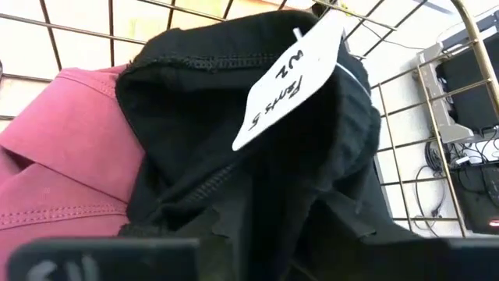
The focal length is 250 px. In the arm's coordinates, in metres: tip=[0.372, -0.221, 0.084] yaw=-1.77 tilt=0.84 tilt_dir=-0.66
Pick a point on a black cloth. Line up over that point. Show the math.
Black cloth: pixel (184, 84)
Spot straight below the gripper: (275, 184)
Offset right in the picture ≈ -0.041 m
Offset up in the picture ≈ 0.046 m
Picture right, in the arm's axes = (cos(yaw), sin(yaw)) = (cos(-1.77), sin(-1.77)) = (-0.198, -0.980)
Picture up, in the arm's axes = (-sin(yaw), cos(yaw)) = (0.980, -0.198)
Move = offset right * picture right + offset up * picture up = -0.041 * (-0.198, -0.980) + 0.046 * (0.980, -0.198) = (0.053, 0.031) m
Goal = tip + move = (0.372, -0.221) + (0.053, 0.031) = (0.425, -0.190) m
Distance to move = sqrt(0.053^2 + 0.031^2) = 0.061 m
Lined up before the move (within 0.02 m)? 0.061 >= 0.02, so no
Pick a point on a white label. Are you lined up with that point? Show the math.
White label: pixel (300, 71)
Spot straight below the gripper: (275, 184)
Offset right in the picture ≈ -0.009 m (measured in the arm's xy plane; from this camera angle, the point appears right of the landing spot)
Offset up in the picture ≈ 0.034 m
Picture right, in the arm's axes = (cos(yaw), sin(yaw)) = (cos(-1.77), sin(-1.77)) = (-0.198, -0.980)
Picture up, in the arm's axes = (-sin(yaw), cos(yaw)) = (0.980, -0.198)
Move = offset right * picture right + offset up * picture up = -0.009 * (-0.198, -0.980) + 0.034 * (0.980, -0.198) = (0.035, 0.002) m
Goal = tip + move = (0.372, -0.221) + (0.035, 0.002) = (0.407, -0.219) m
Distance to move = sqrt(0.035^2 + 0.002^2) = 0.035 m
Lined up (within 0.02 m)? 0.035 >= 0.02, so no
